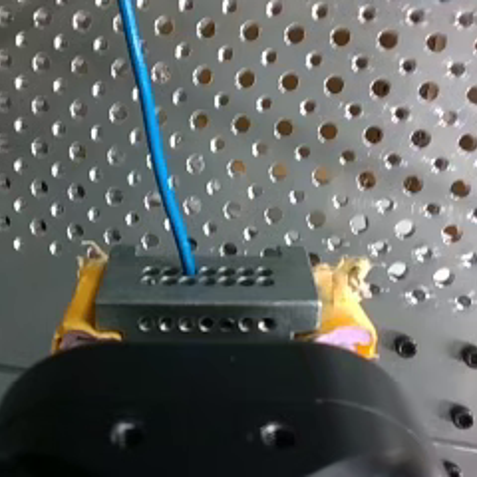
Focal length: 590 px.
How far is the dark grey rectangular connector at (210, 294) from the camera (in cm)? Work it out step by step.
Actual size ≈ 4.1 cm
Edge pixels: (98, 294), (317, 294)
Size in pixels = 317 − 98 = 219 px
Distance from the camera = focal length × actual size / size in pixels = 590 × 4.1 / 219 = 11.0 cm
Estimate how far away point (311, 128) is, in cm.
27.2
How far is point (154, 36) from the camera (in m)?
0.277
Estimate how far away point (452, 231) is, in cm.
27.1
